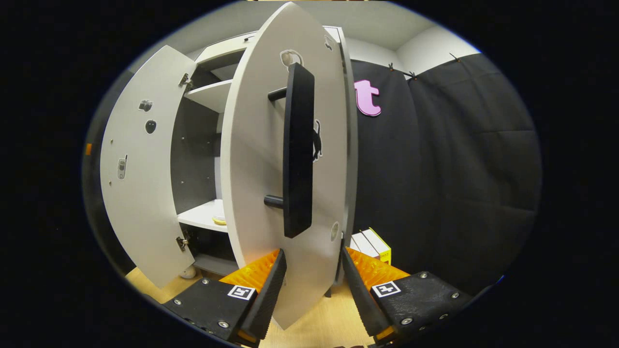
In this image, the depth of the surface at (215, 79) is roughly 17.6 inches.
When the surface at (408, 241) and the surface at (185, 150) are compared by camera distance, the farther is the surface at (408, 241).
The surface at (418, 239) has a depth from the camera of 29.9 inches.
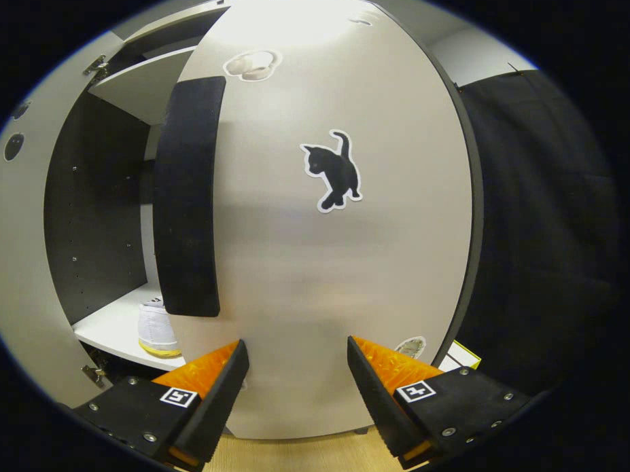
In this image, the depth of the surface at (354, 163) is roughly 5.3 inches.
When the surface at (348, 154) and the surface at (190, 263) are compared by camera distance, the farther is the surface at (348, 154).
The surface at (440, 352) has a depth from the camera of 7.2 inches.
